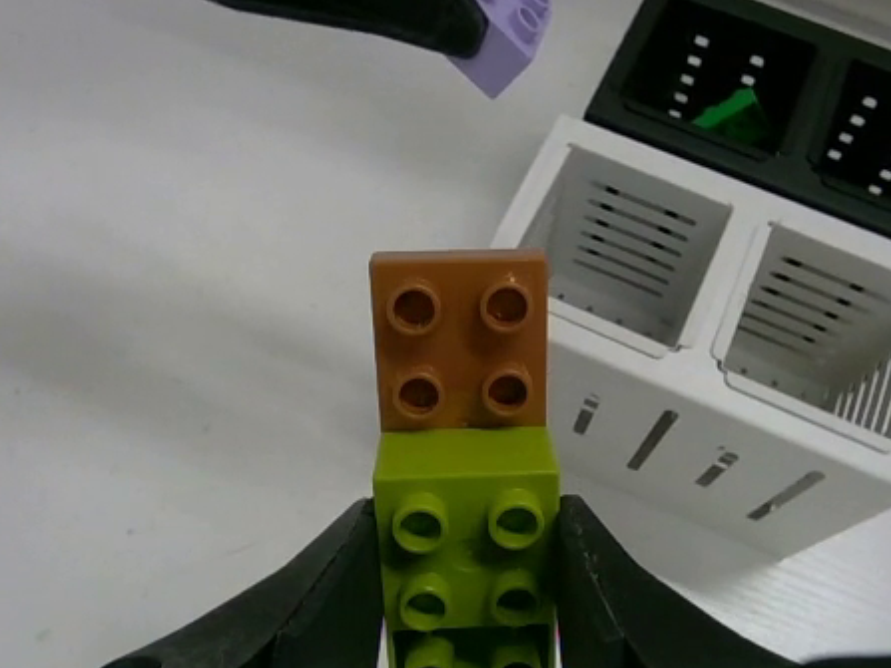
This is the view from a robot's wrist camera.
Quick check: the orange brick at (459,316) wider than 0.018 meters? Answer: Yes
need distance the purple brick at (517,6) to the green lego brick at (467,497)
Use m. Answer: 0.159 meters
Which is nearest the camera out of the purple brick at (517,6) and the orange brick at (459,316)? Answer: The orange brick
